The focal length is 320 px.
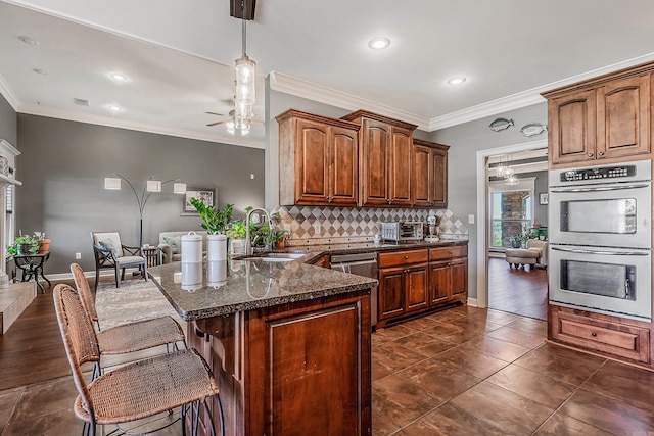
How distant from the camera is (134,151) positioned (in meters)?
6.40

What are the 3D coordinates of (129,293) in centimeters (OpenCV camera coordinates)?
(-296, 113, 480)

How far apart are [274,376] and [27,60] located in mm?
4753

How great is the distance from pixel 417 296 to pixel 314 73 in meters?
2.80

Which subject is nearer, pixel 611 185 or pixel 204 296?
pixel 204 296

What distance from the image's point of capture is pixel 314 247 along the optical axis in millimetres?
3561

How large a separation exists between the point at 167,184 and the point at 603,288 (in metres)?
7.15

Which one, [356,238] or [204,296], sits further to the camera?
[356,238]

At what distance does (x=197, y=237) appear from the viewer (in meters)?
1.56

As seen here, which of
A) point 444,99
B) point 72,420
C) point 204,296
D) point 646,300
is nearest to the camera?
point 204,296

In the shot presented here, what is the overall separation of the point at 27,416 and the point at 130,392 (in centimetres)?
150

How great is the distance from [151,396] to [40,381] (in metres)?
2.02

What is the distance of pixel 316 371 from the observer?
1.33 metres

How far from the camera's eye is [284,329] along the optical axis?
4.07 ft

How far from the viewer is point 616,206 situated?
271 cm

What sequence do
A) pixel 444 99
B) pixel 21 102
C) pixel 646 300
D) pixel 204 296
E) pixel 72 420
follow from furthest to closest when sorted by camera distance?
1. pixel 21 102
2. pixel 444 99
3. pixel 646 300
4. pixel 72 420
5. pixel 204 296

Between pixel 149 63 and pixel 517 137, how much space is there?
4555mm

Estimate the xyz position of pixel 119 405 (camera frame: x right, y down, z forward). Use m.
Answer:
(-0.66, 0.60, 1.02)

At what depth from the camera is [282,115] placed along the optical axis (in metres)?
3.40

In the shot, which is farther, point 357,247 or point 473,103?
point 473,103

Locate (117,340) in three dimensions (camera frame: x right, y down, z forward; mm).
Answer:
(-1028, 601, 1567)

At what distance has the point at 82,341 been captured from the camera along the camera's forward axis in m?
1.21

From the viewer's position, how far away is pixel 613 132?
2742 mm
